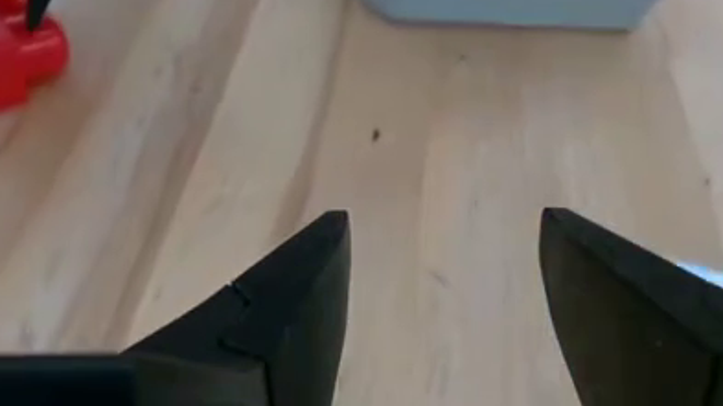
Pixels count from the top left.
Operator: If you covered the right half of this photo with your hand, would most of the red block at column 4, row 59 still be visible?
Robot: Yes.
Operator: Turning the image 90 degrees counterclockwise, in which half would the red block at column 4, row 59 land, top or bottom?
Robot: Bottom.
